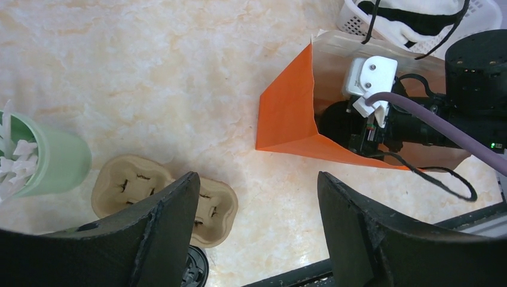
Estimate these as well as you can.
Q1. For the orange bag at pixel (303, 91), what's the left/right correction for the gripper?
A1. Something like 2.1 inches right.

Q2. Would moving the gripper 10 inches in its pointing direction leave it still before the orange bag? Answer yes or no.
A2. no

